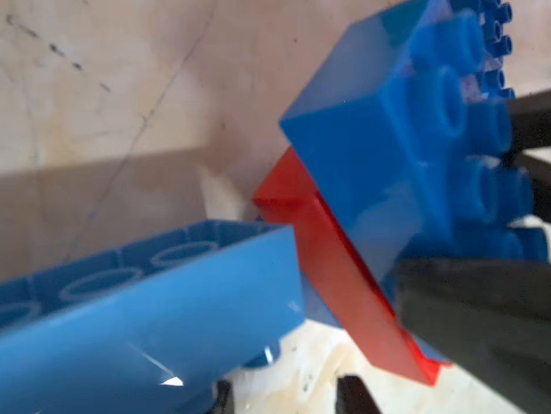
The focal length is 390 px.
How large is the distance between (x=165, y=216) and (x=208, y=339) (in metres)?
0.036

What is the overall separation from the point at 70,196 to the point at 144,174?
1.6 centimetres

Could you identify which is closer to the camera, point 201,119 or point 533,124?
point 533,124

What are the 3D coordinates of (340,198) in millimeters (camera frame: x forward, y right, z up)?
(67, 11, 2)

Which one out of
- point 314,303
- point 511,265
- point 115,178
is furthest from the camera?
point 314,303

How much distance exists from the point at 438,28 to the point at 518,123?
2.8 cm

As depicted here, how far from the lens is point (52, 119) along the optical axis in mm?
75

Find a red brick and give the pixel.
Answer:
[328,265]

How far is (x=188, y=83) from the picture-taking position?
95 mm

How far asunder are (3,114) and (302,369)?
0.101 m

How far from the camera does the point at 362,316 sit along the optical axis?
9.5cm

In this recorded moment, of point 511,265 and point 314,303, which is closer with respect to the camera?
point 511,265

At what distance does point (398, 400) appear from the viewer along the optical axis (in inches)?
6.44

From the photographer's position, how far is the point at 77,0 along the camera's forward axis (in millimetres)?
77

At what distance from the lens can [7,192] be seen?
0.072 metres

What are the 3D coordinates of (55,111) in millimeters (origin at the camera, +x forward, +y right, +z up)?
(76, -42, 17)

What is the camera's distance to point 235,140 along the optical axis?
0.105 m

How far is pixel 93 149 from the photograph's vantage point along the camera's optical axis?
8.1 centimetres
